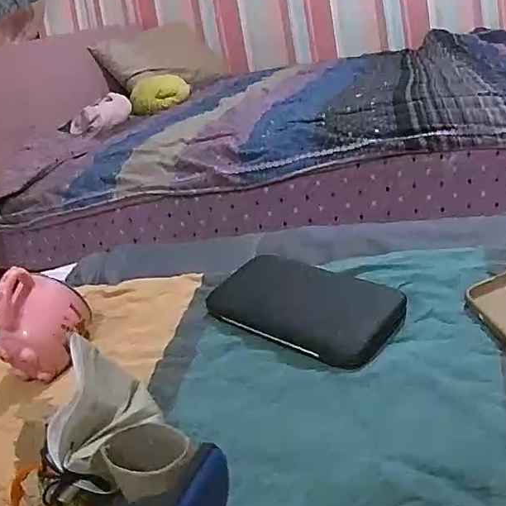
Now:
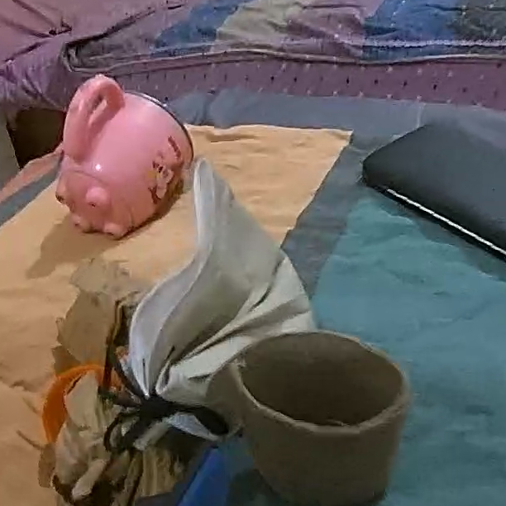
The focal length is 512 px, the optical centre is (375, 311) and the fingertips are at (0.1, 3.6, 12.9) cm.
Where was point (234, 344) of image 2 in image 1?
[106, 437]
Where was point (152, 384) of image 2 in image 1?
[62, 464]
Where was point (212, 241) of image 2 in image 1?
[84, 383]
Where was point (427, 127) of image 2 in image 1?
[255, 259]
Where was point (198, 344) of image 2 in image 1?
[88, 439]
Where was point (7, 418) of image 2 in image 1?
out of view
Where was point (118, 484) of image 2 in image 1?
out of view
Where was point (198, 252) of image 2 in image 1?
[77, 391]
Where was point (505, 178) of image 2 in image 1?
[306, 290]
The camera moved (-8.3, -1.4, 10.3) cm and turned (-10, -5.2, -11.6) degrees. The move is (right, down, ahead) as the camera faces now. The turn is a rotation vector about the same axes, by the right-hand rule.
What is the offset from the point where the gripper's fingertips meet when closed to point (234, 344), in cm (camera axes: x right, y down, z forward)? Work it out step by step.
In image 1: (106, 437)
Lens distortion: too large to triangulate
Depth ≈ 15.0 cm
Right of the camera = (x − centre x) × depth / focal length = (234 − 375) × 15.0 / 512 = -4.1 cm
Down from the camera = (y − centre y) × depth / focal length = (344 − 311) × 15.0 / 512 = 1.0 cm
From the fingertips = (right, down, depth) − fingertips = (-4.1, 1.0, 15.0) − (0.1, 3.6, 12.9) = (-4.2, -2.6, 2.1) cm
If I closed now, would that point be between the fingertips? no
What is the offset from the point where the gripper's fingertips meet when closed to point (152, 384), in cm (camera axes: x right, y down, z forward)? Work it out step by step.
In image 1: (62, 464)
Lens distortion: too large to triangulate
Depth ≈ 13.4 cm
Right of the camera ≈ -6.3 cm
Down from the camera ≈ 2.1 cm
From the fingertips = (right, down, depth) − fingertips = (-6.3, 2.1, 13.4) − (0.1, 3.6, 12.9) = (-6.4, -1.5, 0.5) cm
If I closed now, would that point be between the fingertips? no
